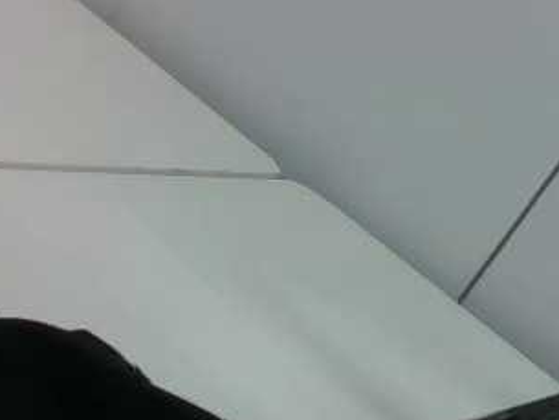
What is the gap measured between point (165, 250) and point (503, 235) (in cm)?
34.1

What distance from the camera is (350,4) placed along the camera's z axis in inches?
34.34

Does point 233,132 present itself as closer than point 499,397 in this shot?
No

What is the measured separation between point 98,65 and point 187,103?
8.1cm

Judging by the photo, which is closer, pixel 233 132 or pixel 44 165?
pixel 44 165

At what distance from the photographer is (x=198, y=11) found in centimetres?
92.4

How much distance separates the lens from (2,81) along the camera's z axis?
663 mm

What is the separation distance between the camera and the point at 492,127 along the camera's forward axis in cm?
83.5

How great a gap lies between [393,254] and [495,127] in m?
0.122

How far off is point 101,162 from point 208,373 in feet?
0.637

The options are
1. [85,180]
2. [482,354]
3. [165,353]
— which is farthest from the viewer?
[482,354]

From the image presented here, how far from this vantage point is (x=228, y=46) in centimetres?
91.6

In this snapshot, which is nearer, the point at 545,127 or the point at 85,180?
the point at 85,180

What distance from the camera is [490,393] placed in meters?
0.690

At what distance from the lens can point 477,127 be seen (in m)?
0.840

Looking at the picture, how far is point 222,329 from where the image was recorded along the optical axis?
1.776ft

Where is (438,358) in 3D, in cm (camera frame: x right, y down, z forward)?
(10.0, 9.3, 69.2)

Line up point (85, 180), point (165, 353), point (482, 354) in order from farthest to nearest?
1. point (482, 354)
2. point (85, 180)
3. point (165, 353)

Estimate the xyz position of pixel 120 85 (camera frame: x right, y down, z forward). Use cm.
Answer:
(-11.0, -8.6, 79.2)

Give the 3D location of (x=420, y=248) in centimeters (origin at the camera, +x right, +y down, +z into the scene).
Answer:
(11.0, 3.0, 86.4)

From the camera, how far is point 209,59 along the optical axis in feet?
3.031

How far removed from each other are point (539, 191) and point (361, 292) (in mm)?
190

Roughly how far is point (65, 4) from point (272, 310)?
39.5cm
